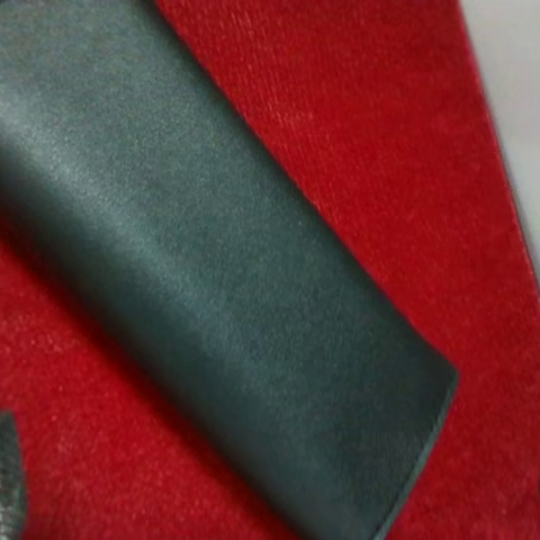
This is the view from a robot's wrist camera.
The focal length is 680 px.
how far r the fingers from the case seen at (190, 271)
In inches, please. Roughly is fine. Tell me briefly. About 3 inches.
